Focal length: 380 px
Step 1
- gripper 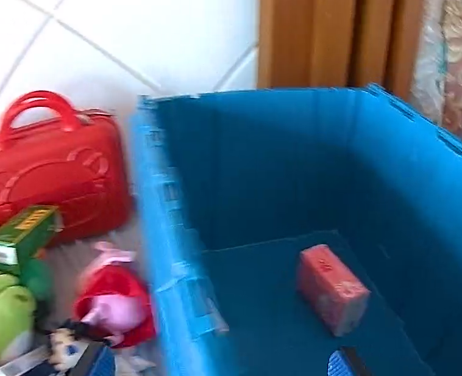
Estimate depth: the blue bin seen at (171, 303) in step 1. ~22.6cm
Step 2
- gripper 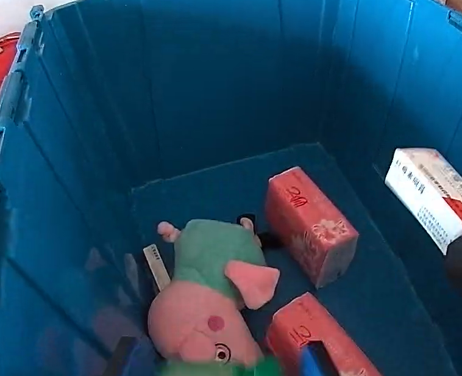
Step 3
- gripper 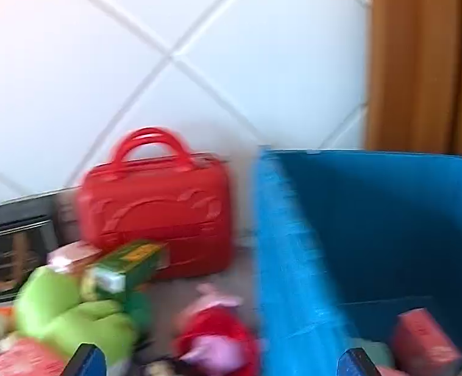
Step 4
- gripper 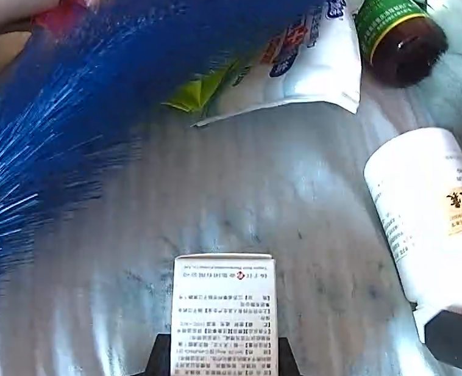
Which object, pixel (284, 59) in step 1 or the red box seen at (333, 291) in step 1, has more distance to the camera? Pixel (284, 59) in step 1
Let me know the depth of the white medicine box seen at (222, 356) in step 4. ~9.1cm
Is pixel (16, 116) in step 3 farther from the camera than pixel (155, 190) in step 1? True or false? True
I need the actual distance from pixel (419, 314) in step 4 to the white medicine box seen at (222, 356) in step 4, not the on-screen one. ~7.5cm
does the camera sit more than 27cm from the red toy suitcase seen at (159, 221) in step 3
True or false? True
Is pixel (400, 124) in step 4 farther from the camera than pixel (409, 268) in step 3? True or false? False
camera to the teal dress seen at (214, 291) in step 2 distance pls ~34.4cm
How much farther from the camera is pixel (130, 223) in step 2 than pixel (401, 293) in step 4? 31.2cm
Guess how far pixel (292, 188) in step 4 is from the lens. ~13.5cm
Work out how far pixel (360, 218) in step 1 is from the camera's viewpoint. ~65.4cm
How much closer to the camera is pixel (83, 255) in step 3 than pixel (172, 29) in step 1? 14.8cm
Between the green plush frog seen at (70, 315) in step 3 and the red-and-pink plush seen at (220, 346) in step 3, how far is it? ~20.7cm
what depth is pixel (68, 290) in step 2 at ~18.0cm
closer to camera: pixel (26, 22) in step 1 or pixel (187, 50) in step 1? Pixel (26, 22) in step 1
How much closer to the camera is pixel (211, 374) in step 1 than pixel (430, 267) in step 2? 21.7cm
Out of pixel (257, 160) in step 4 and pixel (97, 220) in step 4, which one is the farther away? Pixel (257, 160) in step 4
